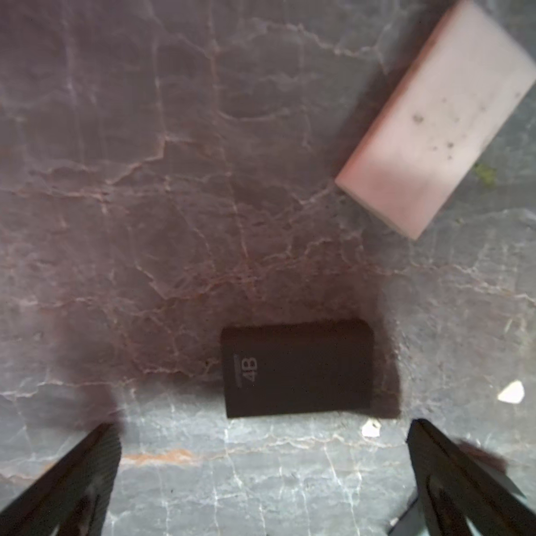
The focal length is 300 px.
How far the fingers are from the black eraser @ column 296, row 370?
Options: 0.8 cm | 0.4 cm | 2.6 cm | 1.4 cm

2.6 cm

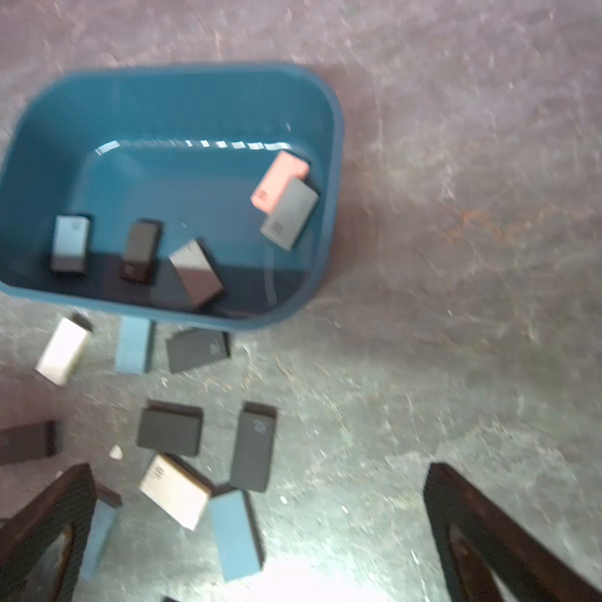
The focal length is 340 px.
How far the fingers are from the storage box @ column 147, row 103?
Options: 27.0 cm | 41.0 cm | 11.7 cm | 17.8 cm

27.0 cm

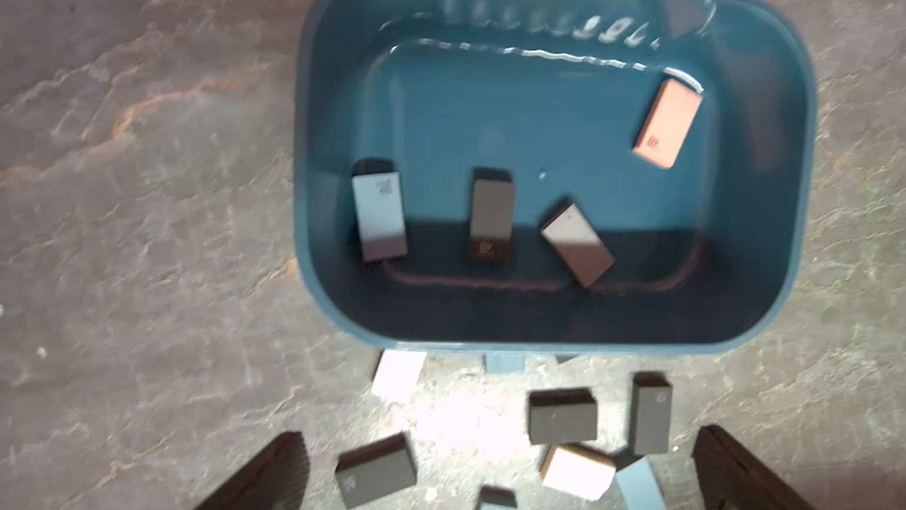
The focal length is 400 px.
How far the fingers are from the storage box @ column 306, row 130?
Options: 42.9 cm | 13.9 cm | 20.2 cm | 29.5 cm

13.9 cm

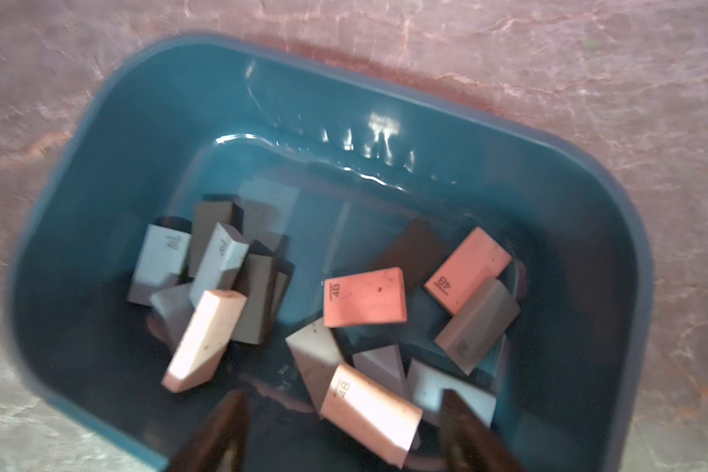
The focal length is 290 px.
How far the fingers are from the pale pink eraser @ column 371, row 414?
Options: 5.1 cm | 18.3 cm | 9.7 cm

5.1 cm

